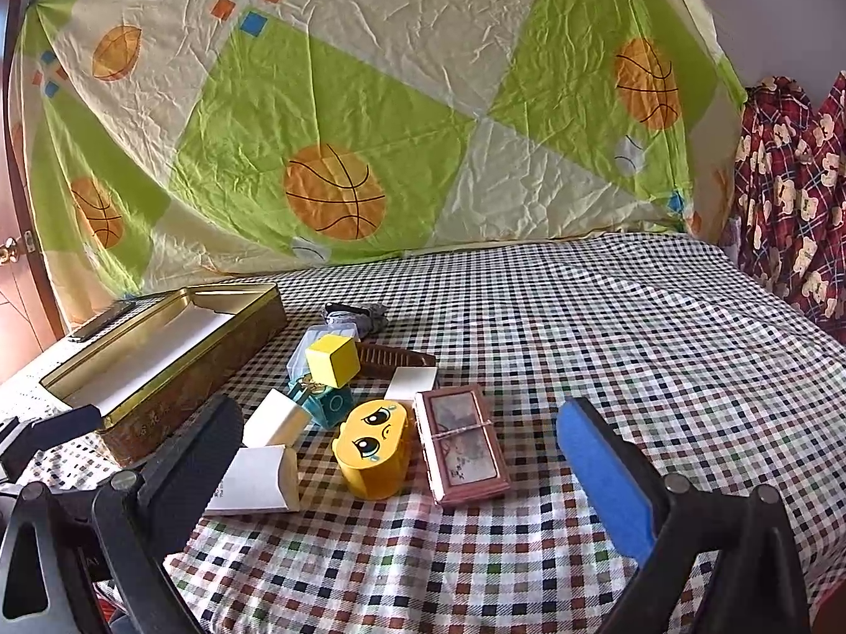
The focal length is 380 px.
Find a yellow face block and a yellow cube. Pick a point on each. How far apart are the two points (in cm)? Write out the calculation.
Yellow face block: at (371, 448), depth ≈ 20.6 cm
Yellow cube: at (333, 364), depth ≈ 26.1 cm
Difference across the image ≈ 4.9 cm
Depth difference = 26.1 - 20.6 = 5.5 cm
Total distance = √(difference across the image² + depth difference²) = √(4.9² + 5.5²) = 7.4 cm
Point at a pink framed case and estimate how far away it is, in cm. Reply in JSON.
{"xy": [461, 448], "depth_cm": 20.1}
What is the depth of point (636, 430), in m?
0.205
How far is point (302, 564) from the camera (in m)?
0.162
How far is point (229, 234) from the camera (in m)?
0.626
